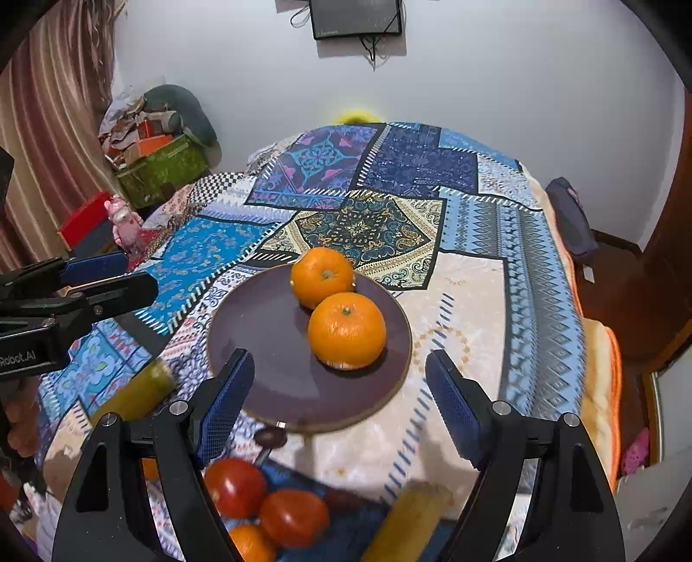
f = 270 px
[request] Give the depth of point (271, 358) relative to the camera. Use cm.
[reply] Around 24.1 cm
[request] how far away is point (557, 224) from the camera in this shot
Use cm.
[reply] Around 99.8 cm
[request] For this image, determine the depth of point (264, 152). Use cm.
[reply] Around 65.2 cm
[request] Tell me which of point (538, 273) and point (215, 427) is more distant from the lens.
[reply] Point (538, 273)
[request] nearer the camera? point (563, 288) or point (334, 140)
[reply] Point (563, 288)
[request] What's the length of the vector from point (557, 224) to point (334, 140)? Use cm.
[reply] Around 123.2 cm
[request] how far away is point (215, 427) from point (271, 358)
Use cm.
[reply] Around 17.6 cm
